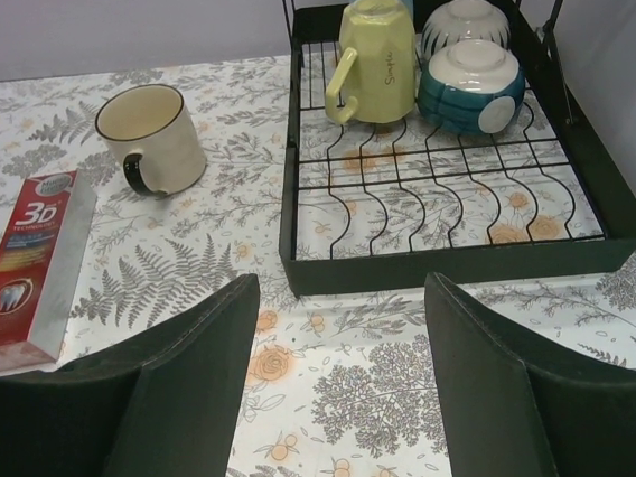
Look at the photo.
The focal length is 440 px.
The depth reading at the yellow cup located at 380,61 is 43 centimetres.
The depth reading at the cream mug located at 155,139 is 42 centimetres.
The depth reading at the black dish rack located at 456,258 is 34 centimetres.
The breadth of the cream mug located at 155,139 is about 8 centimetres.
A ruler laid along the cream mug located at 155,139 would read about 12 centimetres.
